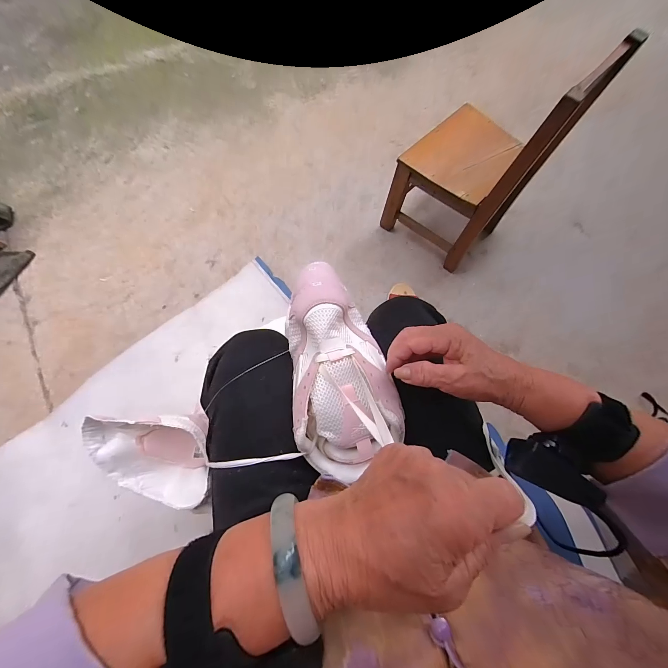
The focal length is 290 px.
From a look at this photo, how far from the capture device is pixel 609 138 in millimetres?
860

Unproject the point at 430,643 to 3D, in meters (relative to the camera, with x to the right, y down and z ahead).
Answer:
(0.053, 0.169, 0.161)

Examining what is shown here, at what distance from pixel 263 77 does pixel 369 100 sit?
0.434 meters

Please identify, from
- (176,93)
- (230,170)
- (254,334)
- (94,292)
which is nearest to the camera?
(254,334)

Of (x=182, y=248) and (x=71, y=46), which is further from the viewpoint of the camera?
(x=71, y=46)

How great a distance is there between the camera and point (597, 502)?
0.812ft

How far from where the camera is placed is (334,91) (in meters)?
1.139

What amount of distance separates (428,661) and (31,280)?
4.113 ft

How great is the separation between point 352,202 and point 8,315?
42.27 inches

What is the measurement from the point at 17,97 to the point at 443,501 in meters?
1.918

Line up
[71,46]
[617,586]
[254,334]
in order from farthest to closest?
[71,46] → [254,334] → [617,586]

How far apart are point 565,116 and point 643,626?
60.8cm

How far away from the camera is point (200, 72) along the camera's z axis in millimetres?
1174

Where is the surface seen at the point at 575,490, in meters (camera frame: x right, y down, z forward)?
(0.205, 0.133, 0.250)

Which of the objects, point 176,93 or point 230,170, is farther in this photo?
point 176,93

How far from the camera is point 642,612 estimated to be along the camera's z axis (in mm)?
172

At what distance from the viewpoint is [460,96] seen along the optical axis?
1.111 m

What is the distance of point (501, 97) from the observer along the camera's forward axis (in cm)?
104.5

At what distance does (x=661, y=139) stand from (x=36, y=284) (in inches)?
69.13

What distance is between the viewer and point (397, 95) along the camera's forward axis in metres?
1.137

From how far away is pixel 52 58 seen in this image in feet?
4.012

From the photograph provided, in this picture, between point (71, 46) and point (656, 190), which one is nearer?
point (656, 190)

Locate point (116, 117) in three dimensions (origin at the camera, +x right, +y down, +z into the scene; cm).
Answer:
(-81.5, -81.1, 110.0)
